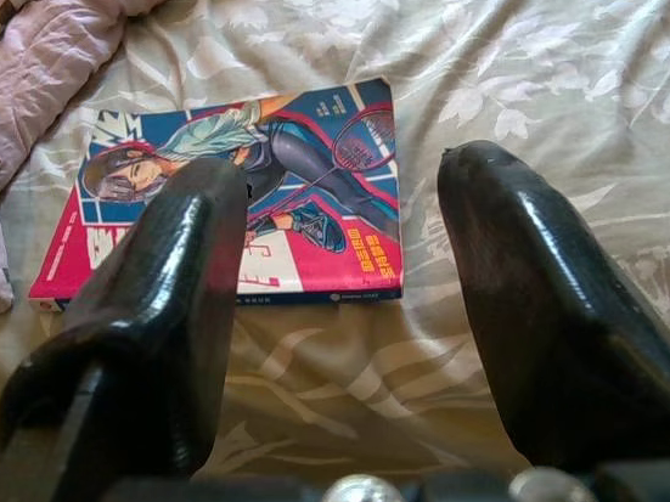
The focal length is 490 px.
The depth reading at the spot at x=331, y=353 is twenty-six centimetres.
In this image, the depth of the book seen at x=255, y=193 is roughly thirty centimetres.
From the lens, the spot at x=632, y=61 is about thirty-four centimetres away.
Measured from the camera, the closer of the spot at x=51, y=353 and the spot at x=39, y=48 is the spot at x=51, y=353.
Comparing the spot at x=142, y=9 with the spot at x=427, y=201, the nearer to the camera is the spot at x=427, y=201.
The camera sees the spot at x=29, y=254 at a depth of thirty centimetres.
